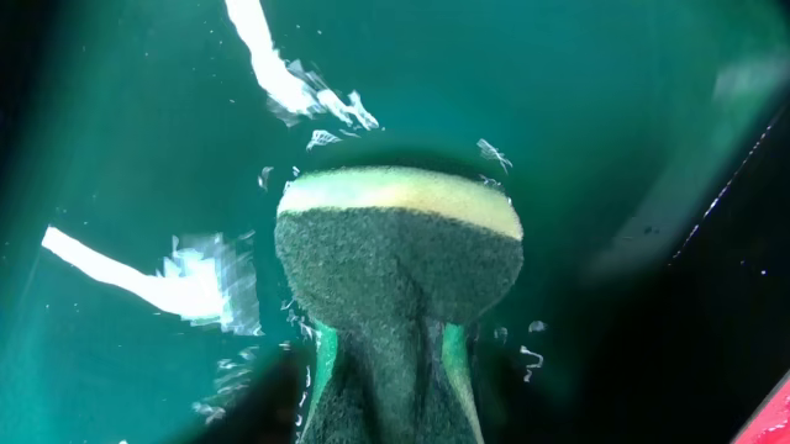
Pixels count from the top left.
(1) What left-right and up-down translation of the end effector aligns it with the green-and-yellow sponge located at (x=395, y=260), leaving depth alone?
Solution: 0.0 in to the right and 1.2 in up
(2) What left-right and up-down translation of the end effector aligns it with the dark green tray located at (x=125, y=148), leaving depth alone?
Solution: 2.9 in to the left and 1.7 in up
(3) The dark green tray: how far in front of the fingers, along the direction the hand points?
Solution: 1.4 in
